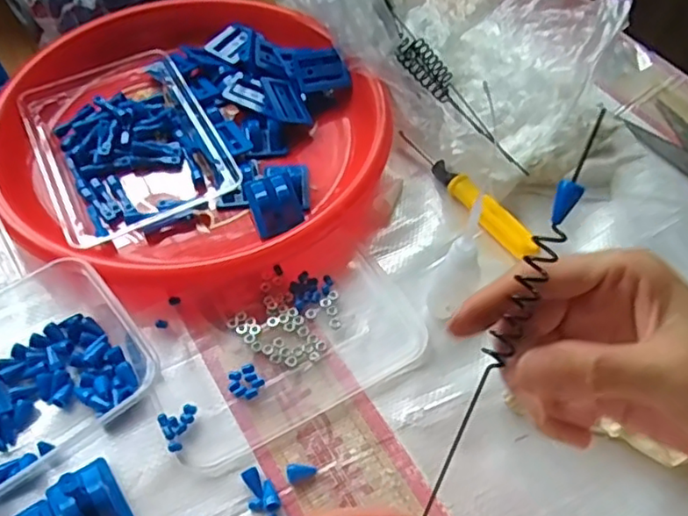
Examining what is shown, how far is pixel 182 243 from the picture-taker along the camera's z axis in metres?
0.441

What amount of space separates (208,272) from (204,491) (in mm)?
146

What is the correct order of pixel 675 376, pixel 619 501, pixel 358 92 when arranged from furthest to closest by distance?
pixel 358 92 → pixel 619 501 → pixel 675 376

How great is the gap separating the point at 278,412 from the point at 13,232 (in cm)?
21.3

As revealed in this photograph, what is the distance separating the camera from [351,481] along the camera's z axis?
343 mm

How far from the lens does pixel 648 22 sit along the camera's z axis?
4.358 feet

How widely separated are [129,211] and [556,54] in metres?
0.331

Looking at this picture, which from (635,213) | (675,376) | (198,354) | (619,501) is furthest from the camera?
(635,213)

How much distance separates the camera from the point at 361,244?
441mm

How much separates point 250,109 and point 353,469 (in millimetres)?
303

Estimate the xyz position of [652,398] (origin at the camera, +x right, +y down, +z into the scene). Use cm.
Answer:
(11.1, 5.1, 22.9)

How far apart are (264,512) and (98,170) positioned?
0.930ft

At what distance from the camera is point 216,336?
1.301ft

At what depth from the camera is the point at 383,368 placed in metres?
0.386

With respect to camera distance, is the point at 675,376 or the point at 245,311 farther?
the point at 245,311

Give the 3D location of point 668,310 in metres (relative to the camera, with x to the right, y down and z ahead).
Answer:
(0.126, 0.020, 0.247)

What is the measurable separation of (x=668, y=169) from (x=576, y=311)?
11.00 inches

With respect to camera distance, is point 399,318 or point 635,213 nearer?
point 399,318

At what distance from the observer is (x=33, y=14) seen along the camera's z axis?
53.7 cm

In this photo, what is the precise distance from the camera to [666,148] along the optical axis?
49.9 centimetres

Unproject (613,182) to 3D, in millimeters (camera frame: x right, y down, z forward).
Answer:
(203, -57, 477)

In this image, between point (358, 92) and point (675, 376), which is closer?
point (675, 376)

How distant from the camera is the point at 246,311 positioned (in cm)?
40.4
